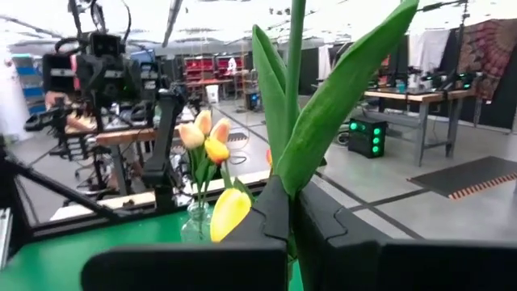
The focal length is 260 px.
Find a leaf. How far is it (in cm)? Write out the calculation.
Location: (331, 104)
Edges: (326, 80), (356, 100)
Span in pixels = sqrt((356 - 326)^2 + (100 - 80)^2) = 36 px
True span ≈ 1.1 cm
Depth = focal length * true span / span in pixels = 260 * 1.1 / 36 = 7.9 cm
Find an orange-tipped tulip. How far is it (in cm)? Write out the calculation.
Location: (220, 132)
Edges: (217, 139), (226, 118)
Span in pixels = sqrt((226 - 217)^2 + (139 - 118)^2) = 23 px
True span ≈ 4.0 cm
Depth = focal length * true span / span in pixels = 260 * 4.0 / 23 = 45.2 cm
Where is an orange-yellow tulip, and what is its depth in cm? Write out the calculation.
Location: (203, 120)
Edges: (203, 110), (203, 133)
Span in pixels = 133 - 110 = 23 px
True span ≈ 4.3 cm
Depth = focal length * true span / span in pixels = 260 * 4.3 / 23 = 48.6 cm
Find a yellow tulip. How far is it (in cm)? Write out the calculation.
Location: (191, 134)
Edges: (186, 123), (197, 147)
Span in pixels = sqrt((197 - 186)^2 + (147 - 123)^2) = 26 px
True span ≈ 4.4 cm
Depth = focal length * true span / span in pixels = 260 * 4.4 / 26 = 44.0 cm
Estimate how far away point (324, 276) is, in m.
0.061
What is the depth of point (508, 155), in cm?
311.8
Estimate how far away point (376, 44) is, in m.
0.075
